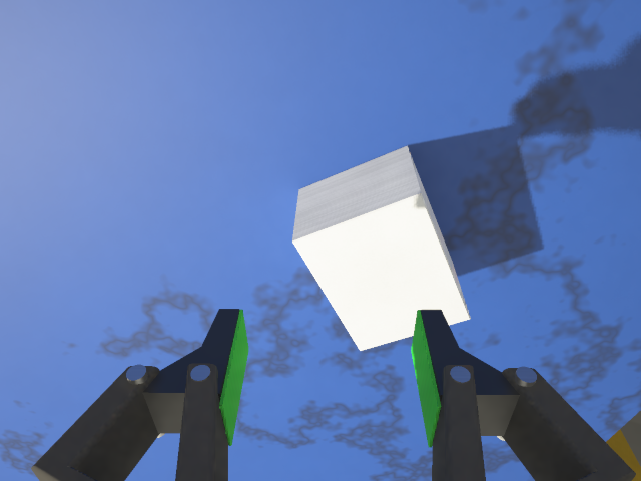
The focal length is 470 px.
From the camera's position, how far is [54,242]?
0.809 feet

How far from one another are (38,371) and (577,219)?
33.8 centimetres

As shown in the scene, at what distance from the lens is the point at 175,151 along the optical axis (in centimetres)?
21.4

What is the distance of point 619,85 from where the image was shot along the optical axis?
19.2cm

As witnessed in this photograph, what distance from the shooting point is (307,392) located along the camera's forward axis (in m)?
0.32

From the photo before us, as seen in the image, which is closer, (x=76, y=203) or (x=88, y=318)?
(x=76, y=203)

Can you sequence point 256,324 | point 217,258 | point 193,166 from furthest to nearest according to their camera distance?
point 256,324 → point 217,258 → point 193,166

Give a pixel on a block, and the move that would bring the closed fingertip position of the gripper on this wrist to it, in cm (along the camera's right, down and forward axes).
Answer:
(378,250), offset (2.1, -2.2, 5.6)

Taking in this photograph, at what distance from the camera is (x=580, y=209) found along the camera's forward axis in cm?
22.6

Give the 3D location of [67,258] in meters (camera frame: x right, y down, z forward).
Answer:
(-0.137, 0.009, 0.253)

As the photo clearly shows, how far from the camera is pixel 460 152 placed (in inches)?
8.30

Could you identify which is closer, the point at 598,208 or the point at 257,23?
the point at 257,23

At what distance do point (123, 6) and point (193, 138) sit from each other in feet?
0.19

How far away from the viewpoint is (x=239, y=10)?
17.9cm

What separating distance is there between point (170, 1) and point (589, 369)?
1.008ft

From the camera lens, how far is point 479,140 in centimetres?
20.7

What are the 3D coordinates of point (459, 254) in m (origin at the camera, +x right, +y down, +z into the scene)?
(0.073, 0.007, 0.244)

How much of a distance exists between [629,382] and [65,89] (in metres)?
0.36
